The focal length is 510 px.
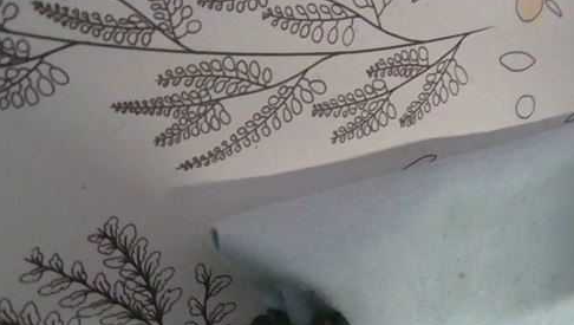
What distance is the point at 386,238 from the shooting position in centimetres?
10.2

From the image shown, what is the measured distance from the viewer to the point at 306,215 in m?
0.093

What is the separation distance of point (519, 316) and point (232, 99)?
9.8 centimetres

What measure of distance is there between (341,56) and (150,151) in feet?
0.122

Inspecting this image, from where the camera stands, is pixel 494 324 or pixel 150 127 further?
pixel 494 324

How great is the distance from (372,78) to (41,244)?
6.2 centimetres

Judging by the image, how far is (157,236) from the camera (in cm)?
8.2

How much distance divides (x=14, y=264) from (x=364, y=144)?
0.202 feet

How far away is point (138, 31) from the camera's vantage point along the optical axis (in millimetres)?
73

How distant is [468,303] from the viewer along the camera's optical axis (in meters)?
0.120

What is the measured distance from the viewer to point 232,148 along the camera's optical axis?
85 millimetres

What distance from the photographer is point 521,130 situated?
117 millimetres

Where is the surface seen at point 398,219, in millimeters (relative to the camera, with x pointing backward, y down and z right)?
(-102, 11, 22)

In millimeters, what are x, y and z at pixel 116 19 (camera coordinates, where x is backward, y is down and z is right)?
(-72, -20, -24)

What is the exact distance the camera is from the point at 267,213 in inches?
3.54

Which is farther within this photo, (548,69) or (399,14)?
(548,69)

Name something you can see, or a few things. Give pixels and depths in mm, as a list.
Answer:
- cloth (471, 242): 115 mm

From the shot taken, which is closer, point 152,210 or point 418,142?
point 152,210
